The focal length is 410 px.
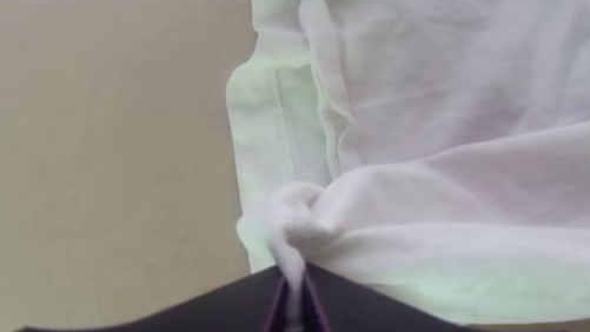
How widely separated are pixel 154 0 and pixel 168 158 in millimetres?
114

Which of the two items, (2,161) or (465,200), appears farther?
(2,161)

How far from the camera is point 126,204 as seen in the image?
0.674ft

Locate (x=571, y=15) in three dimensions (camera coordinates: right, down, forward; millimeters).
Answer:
(177, -96, 203)

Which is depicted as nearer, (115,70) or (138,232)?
(138,232)

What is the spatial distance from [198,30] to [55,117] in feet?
0.350

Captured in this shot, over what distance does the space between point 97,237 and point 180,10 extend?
5.83 inches

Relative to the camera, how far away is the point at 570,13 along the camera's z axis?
20.3 centimetres

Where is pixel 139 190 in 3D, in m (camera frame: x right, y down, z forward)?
(-0.084, 0.013, 0.207)

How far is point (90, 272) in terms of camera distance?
19.6 centimetres

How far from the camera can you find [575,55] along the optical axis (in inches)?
7.72

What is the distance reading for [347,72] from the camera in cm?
20.6

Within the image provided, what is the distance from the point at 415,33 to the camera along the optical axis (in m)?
0.210

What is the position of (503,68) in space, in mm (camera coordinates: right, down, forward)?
(115, -54, 199)

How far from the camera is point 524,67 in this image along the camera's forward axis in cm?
19.8

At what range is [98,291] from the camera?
193 mm

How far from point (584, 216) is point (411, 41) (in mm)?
137

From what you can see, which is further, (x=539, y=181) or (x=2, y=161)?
(x=2, y=161)

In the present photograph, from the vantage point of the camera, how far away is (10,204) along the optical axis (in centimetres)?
21.1

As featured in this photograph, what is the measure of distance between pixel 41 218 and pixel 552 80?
30.8 cm

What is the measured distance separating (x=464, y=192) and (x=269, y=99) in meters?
0.110
